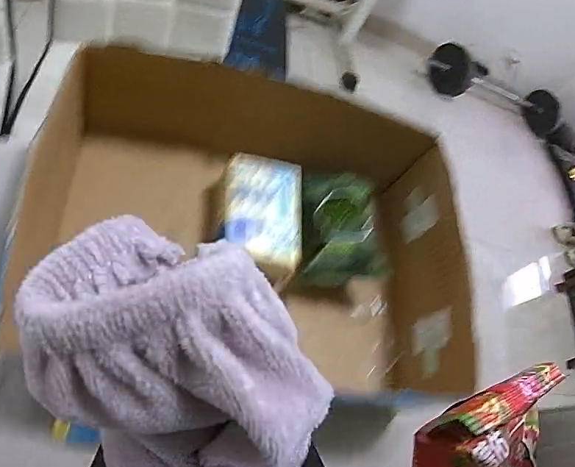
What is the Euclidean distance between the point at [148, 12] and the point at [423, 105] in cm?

153.0

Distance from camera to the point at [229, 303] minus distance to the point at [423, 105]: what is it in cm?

-200.8

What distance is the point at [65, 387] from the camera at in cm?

6.4

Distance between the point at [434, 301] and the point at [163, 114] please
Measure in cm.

29.5

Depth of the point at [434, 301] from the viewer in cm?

39.0

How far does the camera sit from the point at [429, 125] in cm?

200.5

